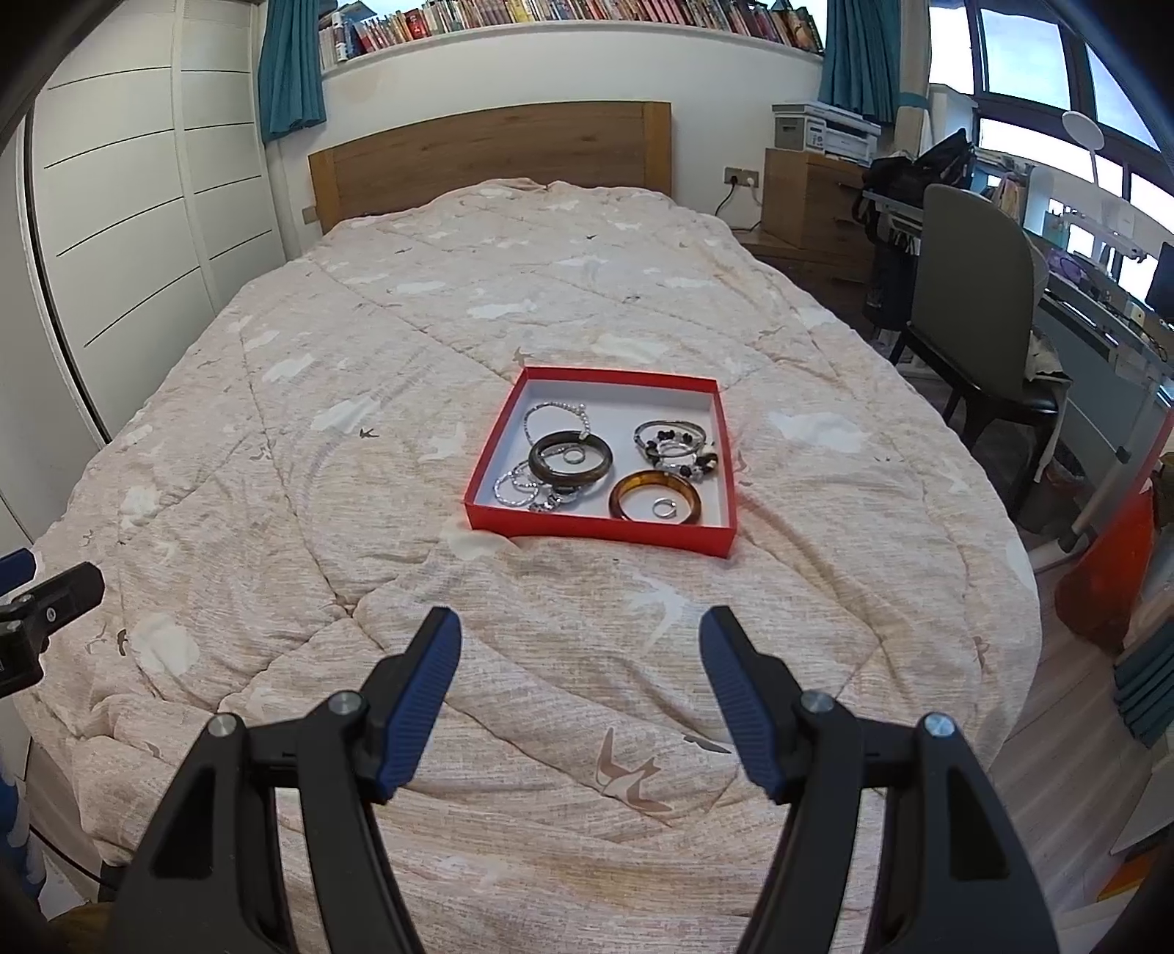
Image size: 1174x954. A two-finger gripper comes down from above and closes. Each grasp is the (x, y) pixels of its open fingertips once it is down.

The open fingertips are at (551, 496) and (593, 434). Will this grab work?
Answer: Yes

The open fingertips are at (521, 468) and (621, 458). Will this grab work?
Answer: Yes

